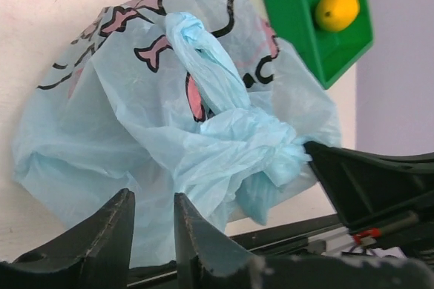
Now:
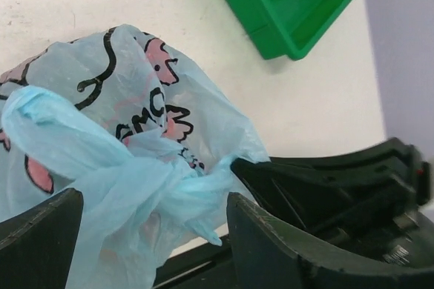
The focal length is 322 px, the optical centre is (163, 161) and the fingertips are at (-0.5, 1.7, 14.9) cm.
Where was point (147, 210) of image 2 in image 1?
[268, 158]
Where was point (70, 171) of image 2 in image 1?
[220, 103]
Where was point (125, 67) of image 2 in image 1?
[240, 30]
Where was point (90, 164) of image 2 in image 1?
[233, 102]
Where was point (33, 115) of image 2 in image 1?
[190, 40]
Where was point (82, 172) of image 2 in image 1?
[229, 106]
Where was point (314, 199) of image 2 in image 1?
[383, 186]
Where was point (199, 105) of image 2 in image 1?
[286, 85]
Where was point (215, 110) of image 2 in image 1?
[302, 92]
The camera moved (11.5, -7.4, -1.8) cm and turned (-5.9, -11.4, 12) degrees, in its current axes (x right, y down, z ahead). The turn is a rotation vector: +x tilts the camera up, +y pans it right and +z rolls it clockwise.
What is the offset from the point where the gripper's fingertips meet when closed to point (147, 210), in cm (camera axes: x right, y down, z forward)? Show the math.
Same point in image 1: (268, 158)
Lens distortion: small
Corrected for the turn = (268, 158) rotated by (5.9, 11.4, -12) degrees = (339, 92)
Disparity in x = 339 - 147 = 192 px
Pixels from centre = 339 - 163 = 176 px
Depth = (focal length * move right - pixels from centre * move ahead) / disparity = (322 * 11.5 - 176 * (-1.8)) / 192 = (3703 - (-316.8)) / 192 = 4019.8 / 192 = 20.9 cm
Right of the camera = (x - centre x) * depth / focal length = (147 - 163) * 20.9 / 322 = -1.0 cm
Down from the camera = (y - centre y) * depth / focal length = (210 - 161) * 20.9 / 322 = 3.2 cm
From the fingertips = (right, down, depth) - fingertips = (-1.0, 3.2, 20.9) - (-0.5, 1.7, 14.9) = (-0.5, 1.5, 6.0) cm
If I closed now, would that point be between the fingertips? no
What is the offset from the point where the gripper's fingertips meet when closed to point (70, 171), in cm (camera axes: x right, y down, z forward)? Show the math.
Same point in image 1: (220, 103)
Lens distortion: small
Corrected for the turn = (220, 103) rotated by (5.9, 11.4, -12) degrees = (273, 45)
Disparity in x = 273 - 70 = 203 px
Pixels from centre = 273 - 163 = 110 px
Depth = (focal length * move right - pixels from centre * move ahead) / disparity = (322 * 11.5 - 110 * (-1.8)) / 203 = (3703 - (-198)) / 203 = 3901 / 203 = 19.2 cm
Right of the camera = (x - centre x) * depth / focal length = (70 - 163) * 19.2 / 322 = -5.5 cm
Down from the camera = (y - centre y) * depth / focal length = (171 - 161) * 19.2 / 322 = 0.6 cm
From the fingertips = (right, down, depth) - fingertips = (-5.5, 0.6, 19.2) - (-0.5, 1.7, 14.9) = (-5.0, -1.1, 4.3) cm
If I closed now, would that point be between the fingertips? no
